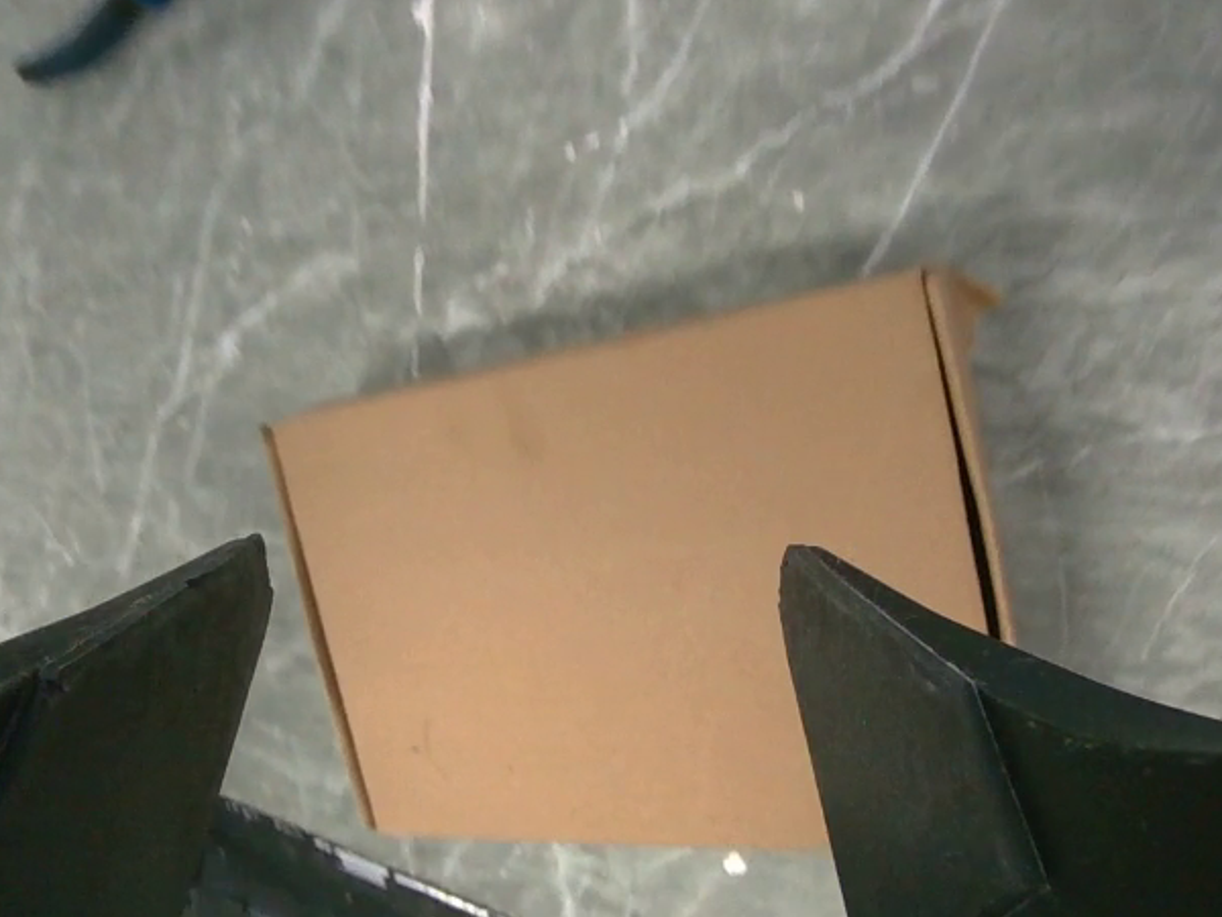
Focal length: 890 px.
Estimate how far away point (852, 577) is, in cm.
12.2
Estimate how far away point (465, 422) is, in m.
0.32
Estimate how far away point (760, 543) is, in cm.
28.3
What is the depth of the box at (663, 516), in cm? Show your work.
Real size: about 17.9 cm
Edges: (622, 339), (740, 845)
Size in the image = sqrt((740 - 622)^2 + (845 - 339)^2) = 520 px
Depth = focal length * real size / size in the image = 890 * 17.9 / 520 = 30.6 cm
